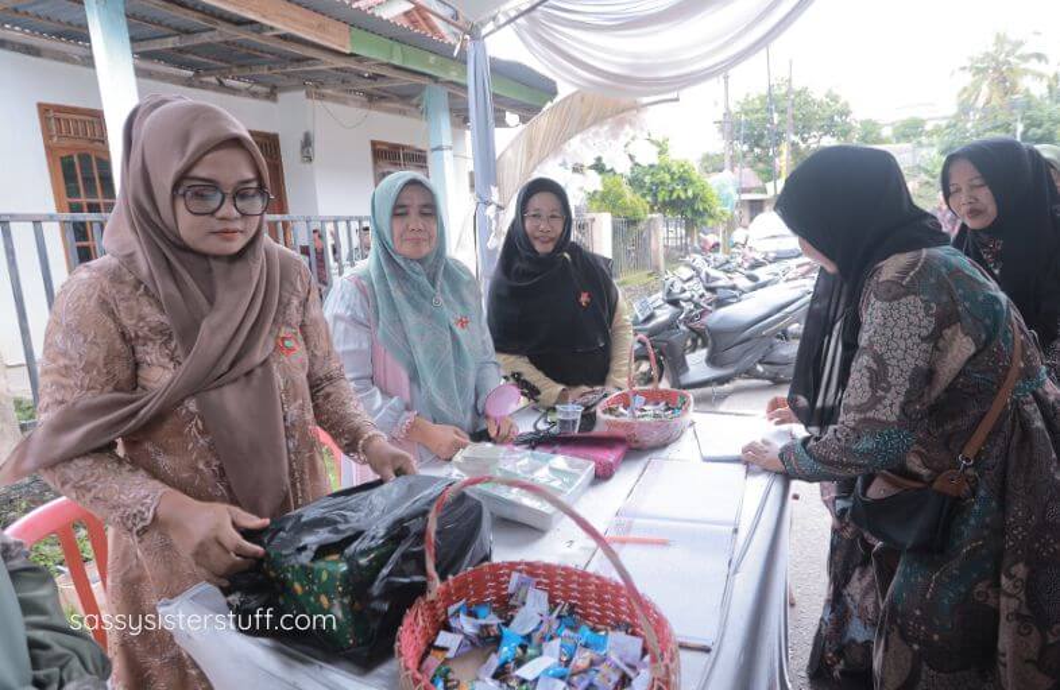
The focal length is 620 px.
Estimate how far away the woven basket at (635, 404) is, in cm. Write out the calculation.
Opposite edges: (651, 342), (598, 431)
Actual size ≈ 30.7 cm
Apparent size = √((651 − 598)² + (431 − 342)²) = 104 px
Distance from the camera = focal length × actual size ÷ apparent size = 620 × 30.7 ÷ 104 = 183.0 cm
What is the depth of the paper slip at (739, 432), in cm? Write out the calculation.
Opposite edges: (693, 433), (807, 433)
Actual size ≈ 35.9 cm
Apparent size = 807 − 693 = 114 px
Distance from the camera = focal length × actual size ÷ apparent size = 620 × 35.9 ÷ 114 = 195.2 cm
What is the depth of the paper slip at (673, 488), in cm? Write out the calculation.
Opposite edges: (631, 489), (743, 498)
Actual size ≈ 28.2 cm
Apparent size = √((743 − 631)² + (498 − 489)²) = 112 px
Distance from the camera = focal length × actual size ÷ apparent size = 620 × 28.2 ÷ 112 = 156.1 cm
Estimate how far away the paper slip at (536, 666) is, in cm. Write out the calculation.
Opposite edges: (519, 678), (551, 657)
Actual size ≈ 5.7 cm
Apparent size = √((551 − 519)² + (678 − 657)²) = 38 px
Distance from the camera = focal length × actual size ÷ apparent size = 620 × 5.7 ÷ 38 = 93.0 cm
